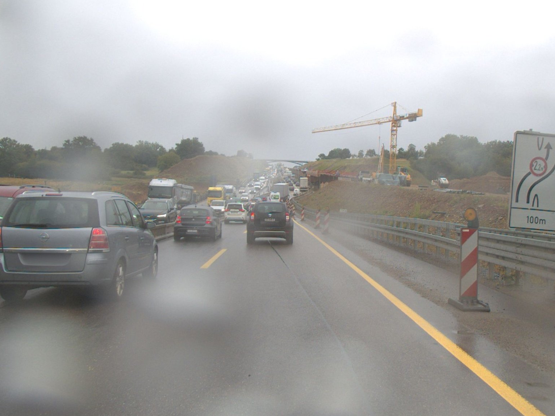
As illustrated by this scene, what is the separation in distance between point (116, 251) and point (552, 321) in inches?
251

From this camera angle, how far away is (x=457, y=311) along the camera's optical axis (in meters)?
9.03

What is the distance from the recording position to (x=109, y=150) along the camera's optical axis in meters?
7.88

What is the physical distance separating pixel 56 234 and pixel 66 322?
1.10 meters

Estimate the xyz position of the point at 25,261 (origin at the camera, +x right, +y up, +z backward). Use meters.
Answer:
(-3.22, -0.65, -7.59)

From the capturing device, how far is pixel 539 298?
10.3m

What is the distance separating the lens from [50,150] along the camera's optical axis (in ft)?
25.7

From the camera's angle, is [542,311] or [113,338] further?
[542,311]

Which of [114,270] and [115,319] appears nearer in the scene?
[115,319]

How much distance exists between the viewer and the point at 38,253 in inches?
306

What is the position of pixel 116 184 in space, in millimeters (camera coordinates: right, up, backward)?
(-2155, 298, -7891)

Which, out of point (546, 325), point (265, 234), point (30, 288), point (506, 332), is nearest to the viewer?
point (30, 288)

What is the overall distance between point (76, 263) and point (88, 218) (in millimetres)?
576

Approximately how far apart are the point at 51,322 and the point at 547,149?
10171 mm

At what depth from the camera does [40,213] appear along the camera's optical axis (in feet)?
25.6

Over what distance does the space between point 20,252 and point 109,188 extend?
1360 millimetres

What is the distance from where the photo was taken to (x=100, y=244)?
7.98 meters

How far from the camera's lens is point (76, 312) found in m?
7.79

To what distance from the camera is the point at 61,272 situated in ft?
25.4

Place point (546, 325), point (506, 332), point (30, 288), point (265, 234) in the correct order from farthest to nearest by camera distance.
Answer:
point (265, 234) → point (506, 332) → point (546, 325) → point (30, 288)

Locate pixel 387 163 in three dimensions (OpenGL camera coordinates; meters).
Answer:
(1.77, 0.68, -9.32)

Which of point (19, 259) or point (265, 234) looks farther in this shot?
point (265, 234)

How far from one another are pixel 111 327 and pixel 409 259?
4617 mm
